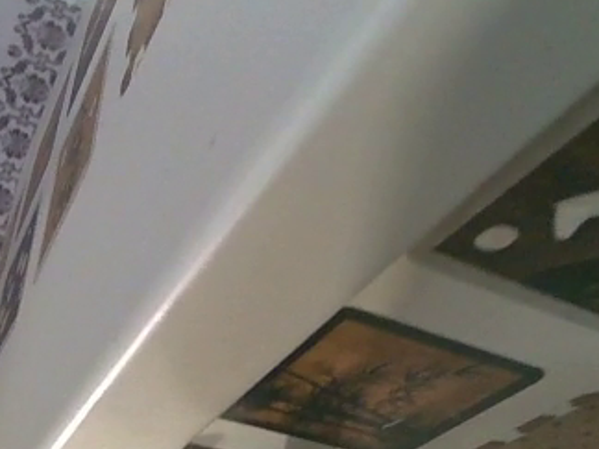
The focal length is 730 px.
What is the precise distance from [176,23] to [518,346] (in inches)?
2.08

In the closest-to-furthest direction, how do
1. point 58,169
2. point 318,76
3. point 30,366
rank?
1. point 318,76
2. point 30,366
3. point 58,169

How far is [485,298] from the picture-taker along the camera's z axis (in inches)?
2.76

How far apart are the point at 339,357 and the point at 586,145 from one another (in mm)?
33

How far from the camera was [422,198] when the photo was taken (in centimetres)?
5.6

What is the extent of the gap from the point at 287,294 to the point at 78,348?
0.110 feet

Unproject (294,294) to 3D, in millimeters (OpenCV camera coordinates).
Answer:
(0, 6, 65)

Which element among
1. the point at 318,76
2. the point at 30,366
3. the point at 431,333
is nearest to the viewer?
the point at 318,76

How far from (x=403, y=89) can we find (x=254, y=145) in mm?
12

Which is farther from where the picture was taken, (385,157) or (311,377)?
(311,377)

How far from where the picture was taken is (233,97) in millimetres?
62

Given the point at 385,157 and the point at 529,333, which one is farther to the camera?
the point at 529,333

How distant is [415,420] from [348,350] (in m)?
0.020

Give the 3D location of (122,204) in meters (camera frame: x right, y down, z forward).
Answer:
(-0.021, -0.002, 0.086)

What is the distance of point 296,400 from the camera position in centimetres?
8.3

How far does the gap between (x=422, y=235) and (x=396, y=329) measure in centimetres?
1.6

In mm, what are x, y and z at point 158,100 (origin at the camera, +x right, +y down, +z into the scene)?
(-16, -14, 85)

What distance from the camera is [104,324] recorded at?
0.255ft

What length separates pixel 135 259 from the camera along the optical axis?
0.242ft

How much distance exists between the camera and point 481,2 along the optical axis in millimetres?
43

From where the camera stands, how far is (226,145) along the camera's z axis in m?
0.060

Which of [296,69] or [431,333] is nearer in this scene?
[296,69]

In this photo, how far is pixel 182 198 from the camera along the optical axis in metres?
0.067
